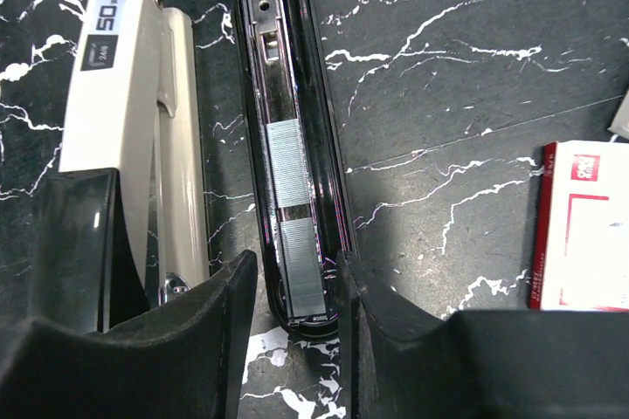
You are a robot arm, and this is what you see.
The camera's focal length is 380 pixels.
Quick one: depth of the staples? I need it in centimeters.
Looking through the camera, the staples is about 13.9 centimetres away.
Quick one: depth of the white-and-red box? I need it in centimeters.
Looking through the camera, the white-and-red box is about 14.0 centimetres away.
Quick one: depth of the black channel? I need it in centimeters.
Looking through the camera, the black channel is about 14.1 centimetres away.
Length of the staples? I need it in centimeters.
Along its longest axis, the staples measures 3.1 centimetres.
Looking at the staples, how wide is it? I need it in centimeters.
The true width of the staples is 1.2 centimetres.
